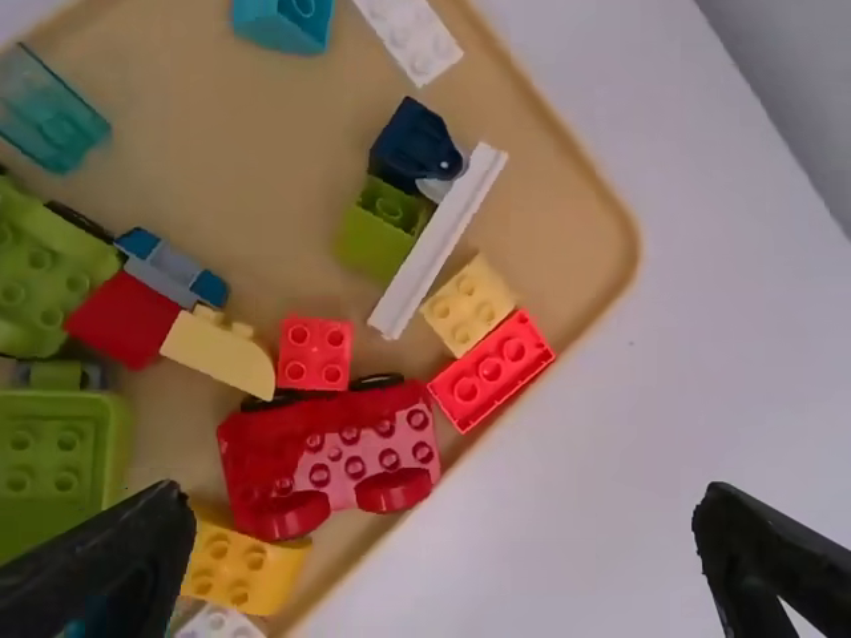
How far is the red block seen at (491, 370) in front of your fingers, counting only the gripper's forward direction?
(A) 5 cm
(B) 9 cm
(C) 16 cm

C

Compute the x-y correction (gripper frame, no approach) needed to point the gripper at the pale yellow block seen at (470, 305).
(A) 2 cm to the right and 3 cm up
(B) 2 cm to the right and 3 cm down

B

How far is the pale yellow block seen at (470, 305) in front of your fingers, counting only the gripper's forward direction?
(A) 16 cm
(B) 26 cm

A

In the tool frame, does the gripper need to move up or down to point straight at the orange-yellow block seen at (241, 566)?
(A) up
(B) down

B

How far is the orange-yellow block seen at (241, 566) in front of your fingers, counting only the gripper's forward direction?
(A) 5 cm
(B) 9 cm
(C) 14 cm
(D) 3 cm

B

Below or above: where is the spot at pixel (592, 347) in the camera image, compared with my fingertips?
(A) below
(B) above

B

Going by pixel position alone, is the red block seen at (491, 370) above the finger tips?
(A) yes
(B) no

A

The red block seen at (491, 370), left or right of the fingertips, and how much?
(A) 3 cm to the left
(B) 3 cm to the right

B

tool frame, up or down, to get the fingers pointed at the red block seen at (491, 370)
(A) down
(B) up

A

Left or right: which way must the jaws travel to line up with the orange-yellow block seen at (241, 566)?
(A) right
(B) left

B

